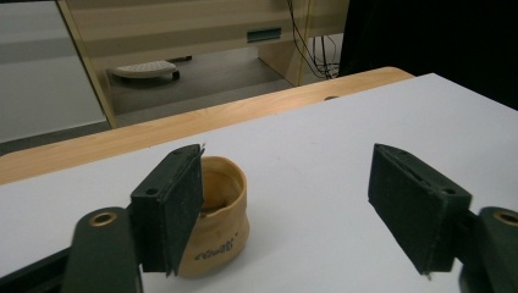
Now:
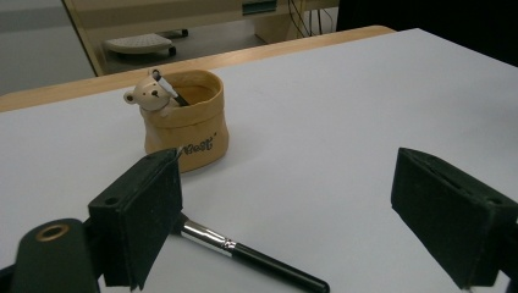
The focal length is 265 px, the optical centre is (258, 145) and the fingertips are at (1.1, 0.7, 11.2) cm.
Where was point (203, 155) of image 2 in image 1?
[222, 256]
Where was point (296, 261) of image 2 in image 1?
out of view
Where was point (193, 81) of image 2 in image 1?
[211, 167]
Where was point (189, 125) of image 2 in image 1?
[211, 233]
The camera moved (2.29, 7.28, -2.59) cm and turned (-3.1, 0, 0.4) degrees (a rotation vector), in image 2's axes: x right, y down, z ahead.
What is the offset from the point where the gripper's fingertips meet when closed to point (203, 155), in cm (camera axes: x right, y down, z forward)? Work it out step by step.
Same point in image 1: (222, 256)
Lens distortion: small
With the camera's turn undone = (222, 256) rotated by (3.1, 0, -0.4) degrees = (223, 240)
Shift in y = 240 - 155 = 85 px
Pixels from centre = 240 - 145 = 95 px
Depth = (focal length · move down - pixels from centre · move ahead) / shift = (265 · 7.28 - 95 · (-2.59)) / 85 = (1929.2 - (-246.05)) / 85 = 2175.25 / 85 = 25.6 cm
Right of the camera = (x - centre x) · depth / focal length = (203 - 258) · 25.6 / 265 = -5.3 cm
Down from the camera = (y - centre y) · depth / focal length = (155 - 145) · 25.6 / 265 = 1.0 cm
From the fingertips = (right, down, depth) - fingertips = (-5.3, 1.0, 25.6) - (1.1, 0.7, 11.2) = (-6.4, 0.3, 14.4) cm
Between the fingers? no
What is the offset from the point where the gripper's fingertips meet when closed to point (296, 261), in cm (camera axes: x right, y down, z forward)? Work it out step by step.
Same point in image 1: out of view, so can't triangulate
Estimated depth ≈ 20.1 cm
Right of the camera = (x - centre x) · depth / focal length = (296 - 258) · 20.1 / 265 = 2.9 cm
Down from the camera = (y - centre y) · depth / focal length = (261 - 145) · 20.1 / 265 = 8.8 cm
From the fingertips = (right, down, depth) - fingertips = (2.9, 8.8, 20.1) - (1.1, 0.7, 11.2) = (1.8, 8.1, 8.9) cm
Between the fingers? no
